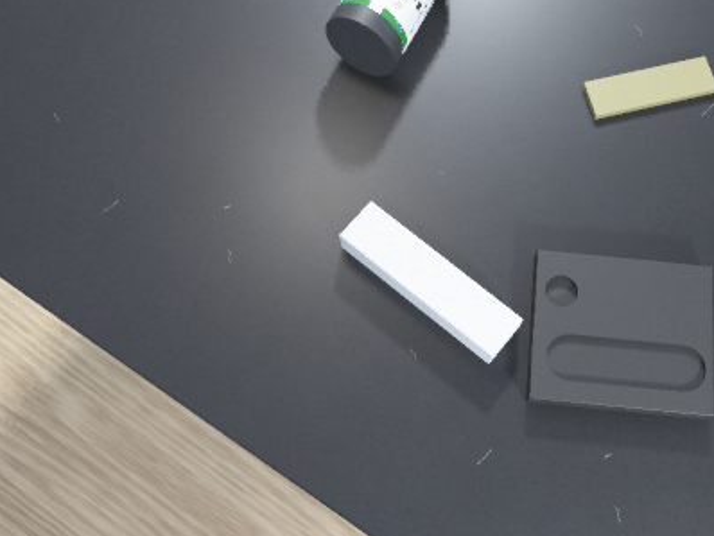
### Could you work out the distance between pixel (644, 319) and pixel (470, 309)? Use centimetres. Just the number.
12.9

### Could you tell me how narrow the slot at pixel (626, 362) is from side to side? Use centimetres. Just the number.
3.5

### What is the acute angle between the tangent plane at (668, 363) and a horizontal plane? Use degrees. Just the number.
0

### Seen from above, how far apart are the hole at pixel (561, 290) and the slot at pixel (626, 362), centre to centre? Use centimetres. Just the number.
7.0

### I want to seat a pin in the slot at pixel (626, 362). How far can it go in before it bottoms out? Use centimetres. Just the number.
0.4

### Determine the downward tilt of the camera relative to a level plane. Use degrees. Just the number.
69

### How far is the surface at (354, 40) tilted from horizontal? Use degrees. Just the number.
90

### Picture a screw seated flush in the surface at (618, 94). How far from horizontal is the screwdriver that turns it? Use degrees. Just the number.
90

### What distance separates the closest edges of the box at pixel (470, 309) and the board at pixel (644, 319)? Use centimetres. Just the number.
0.9

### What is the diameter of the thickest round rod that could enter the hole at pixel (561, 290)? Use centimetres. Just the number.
2.5

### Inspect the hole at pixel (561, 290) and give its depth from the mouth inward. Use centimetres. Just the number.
0.5

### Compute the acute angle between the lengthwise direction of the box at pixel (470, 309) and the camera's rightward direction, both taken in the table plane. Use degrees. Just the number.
41

